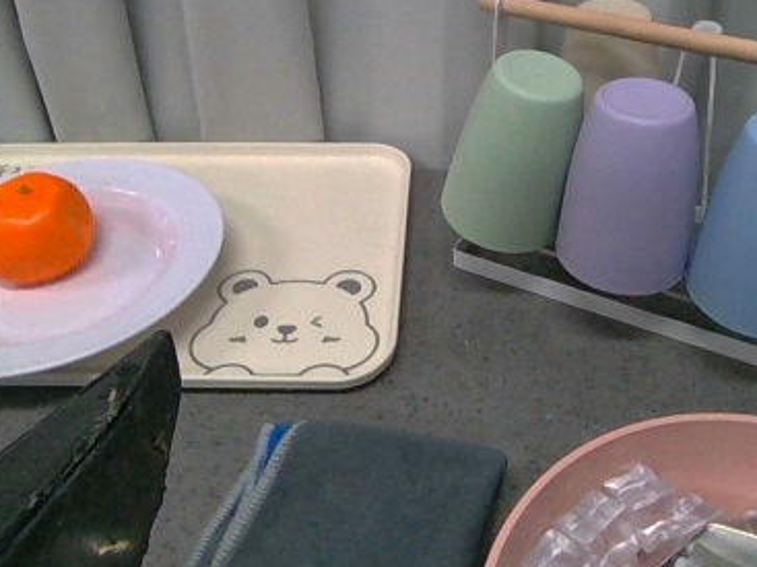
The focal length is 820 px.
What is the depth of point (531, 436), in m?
0.446
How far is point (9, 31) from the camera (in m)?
0.653
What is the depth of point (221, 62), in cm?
64.9
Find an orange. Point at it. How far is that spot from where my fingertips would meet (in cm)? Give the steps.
Where the fingertips would meet: at (496, 353), depth ≈ 10.0 cm
Orange: at (34, 225), depth ≈ 52.0 cm
Ahead = object depth - fingertip depth = 52.0 - 10.0 = 42.0 cm
Right of the fingertips ≈ -26.1 cm
Down from the fingertips ≈ 1.4 cm
Distance = √(ahead² + right² + down²) = √(42.0² + (-26.1)² + 1.4²) = 49.5 cm
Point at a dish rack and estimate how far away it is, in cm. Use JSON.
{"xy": [667, 314], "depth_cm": 50.8}
